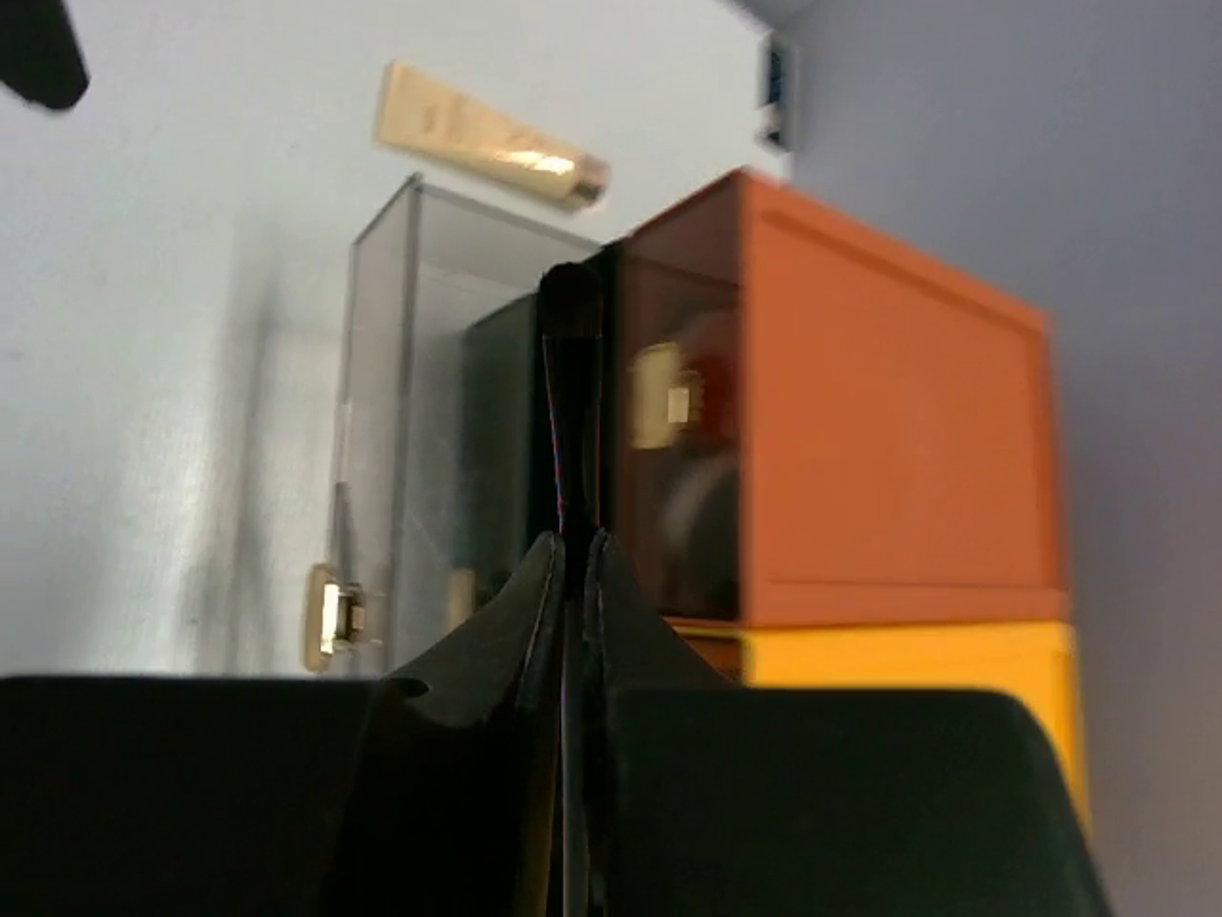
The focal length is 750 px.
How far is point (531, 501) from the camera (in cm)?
36.4
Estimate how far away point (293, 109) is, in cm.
40.4
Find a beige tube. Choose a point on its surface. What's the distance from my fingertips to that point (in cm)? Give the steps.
Where the fingertips would meet: at (579, 553), depth ≈ 14.9 cm
Beige tube: at (430, 119), depth ≈ 44.7 cm
Ahead = object depth - fingertip depth = 44.7 - 14.9 = 29.8 cm
Right of the fingertips ≈ -10.3 cm
Down from the fingertips ≈ -22.7 cm
Distance = √(ahead² + right² + down²) = √(29.8² + (-10.3)² + (-22.7)²) = 38.9 cm
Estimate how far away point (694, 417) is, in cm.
27.5
